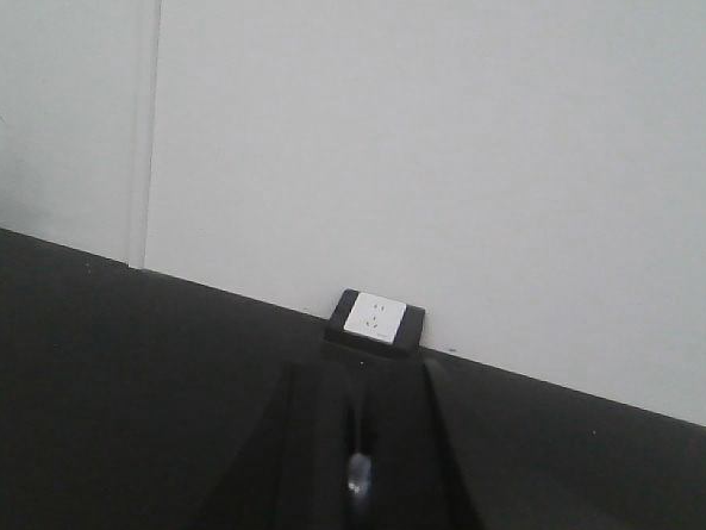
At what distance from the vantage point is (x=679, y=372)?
90.5 cm

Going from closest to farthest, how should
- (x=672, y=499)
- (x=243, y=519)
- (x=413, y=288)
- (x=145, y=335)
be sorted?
(x=243, y=519)
(x=672, y=499)
(x=145, y=335)
(x=413, y=288)

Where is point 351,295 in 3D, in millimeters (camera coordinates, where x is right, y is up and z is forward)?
(-2, -54, 1019)

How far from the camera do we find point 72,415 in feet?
2.14

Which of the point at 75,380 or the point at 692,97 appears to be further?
the point at 692,97

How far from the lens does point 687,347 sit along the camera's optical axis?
2.930 feet

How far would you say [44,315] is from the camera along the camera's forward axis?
0.88 metres

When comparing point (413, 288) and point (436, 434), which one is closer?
point (436, 434)

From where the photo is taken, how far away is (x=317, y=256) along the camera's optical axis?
41.01 inches

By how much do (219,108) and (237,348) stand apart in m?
0.43

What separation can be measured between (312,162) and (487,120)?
0.984 ft

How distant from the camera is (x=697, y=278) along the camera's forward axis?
86.7 cm

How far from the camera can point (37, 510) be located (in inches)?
20.21

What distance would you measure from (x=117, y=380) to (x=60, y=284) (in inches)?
14.03

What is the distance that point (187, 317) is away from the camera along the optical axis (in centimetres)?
95.9

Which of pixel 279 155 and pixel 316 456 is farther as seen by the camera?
pixel 279 155

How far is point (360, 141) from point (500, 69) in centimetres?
24.7

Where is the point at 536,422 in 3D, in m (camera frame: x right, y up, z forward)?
(0.254, -0.218, 0.820)

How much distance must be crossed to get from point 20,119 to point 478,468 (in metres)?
1.31

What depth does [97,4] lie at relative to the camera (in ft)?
3.47

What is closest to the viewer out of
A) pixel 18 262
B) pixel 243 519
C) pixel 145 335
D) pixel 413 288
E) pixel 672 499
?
pixel 243 519

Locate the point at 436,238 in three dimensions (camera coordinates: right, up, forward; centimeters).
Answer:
(13.9, 4.3, 97.0)

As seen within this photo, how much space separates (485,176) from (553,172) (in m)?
0.10
